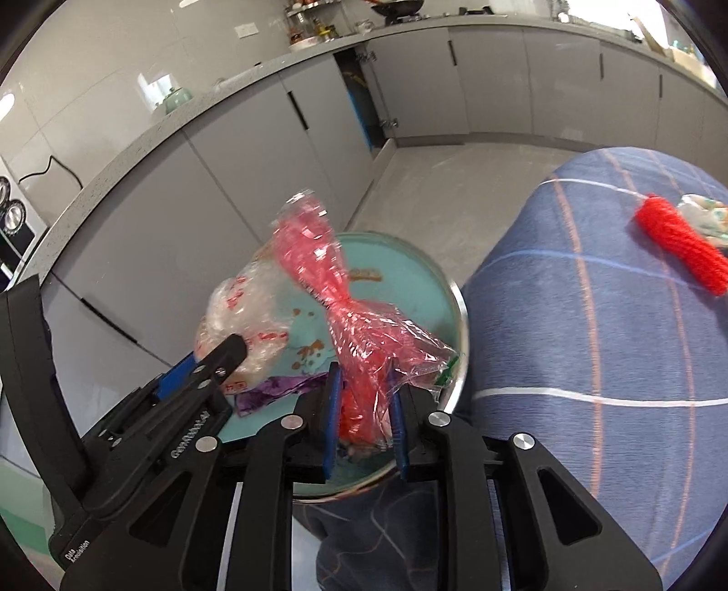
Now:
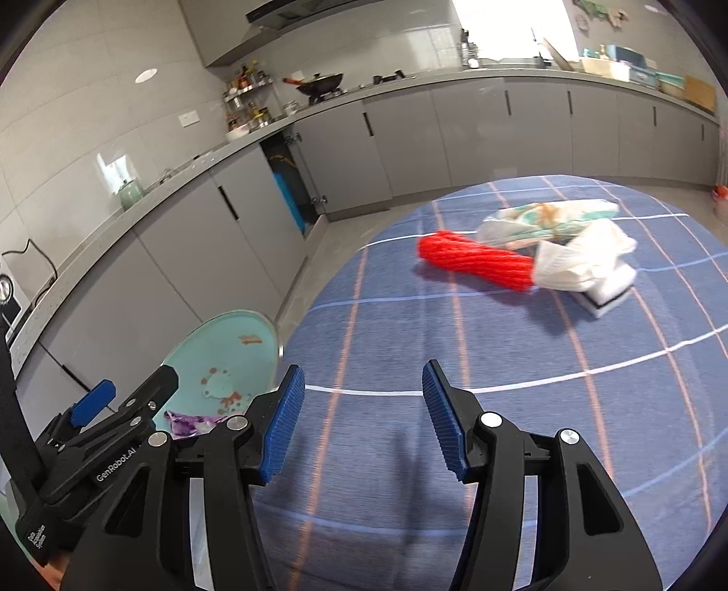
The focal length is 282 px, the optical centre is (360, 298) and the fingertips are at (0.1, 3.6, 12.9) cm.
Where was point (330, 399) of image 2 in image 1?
[594, 415]
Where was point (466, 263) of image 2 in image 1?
[684, 246]
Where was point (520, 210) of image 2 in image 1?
[709, 203]
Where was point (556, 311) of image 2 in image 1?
out of view
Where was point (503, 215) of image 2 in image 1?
[697, 202]
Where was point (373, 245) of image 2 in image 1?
[565, 182]
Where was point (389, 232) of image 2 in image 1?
[575, 172]
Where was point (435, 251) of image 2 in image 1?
[662, 221]
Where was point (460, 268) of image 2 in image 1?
[674, 248]
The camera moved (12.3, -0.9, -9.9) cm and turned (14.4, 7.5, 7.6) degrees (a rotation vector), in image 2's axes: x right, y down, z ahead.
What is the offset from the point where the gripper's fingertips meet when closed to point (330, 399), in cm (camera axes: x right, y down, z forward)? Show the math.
Same point in image 1: (594, 415)
Lens distortion: too large to triangulate
Depth by eye ≈ 18.5 cm
Right of the camera ≈ -2.1 cm
Down from the camera ≈ 7.0 cm
Offset = (right, down, depth) − fingertips = (-2.1, 7.0, 18.5) − (0.1, 3.6, 12.9) = (-2.2, 3.4, 5.6) cm
Is that point where the fingertips would close? no
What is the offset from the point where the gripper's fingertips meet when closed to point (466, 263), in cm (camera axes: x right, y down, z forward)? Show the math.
Same point in image 1: (684, 246)
Lens distortion: too large to triangulate
Depth by eye ≈ 23.1 cm
Right of the camera ≈ 9.2 cm
Down from the camera ≈ -3.0 cm
Offset = (right, down, depth) − fingertips = (9.2, -3.0, 23.1) − (0.1, 3.6, 12.9) = (9.1, -6.6, 10.2) cm
Is that point where the fingertips would close? no
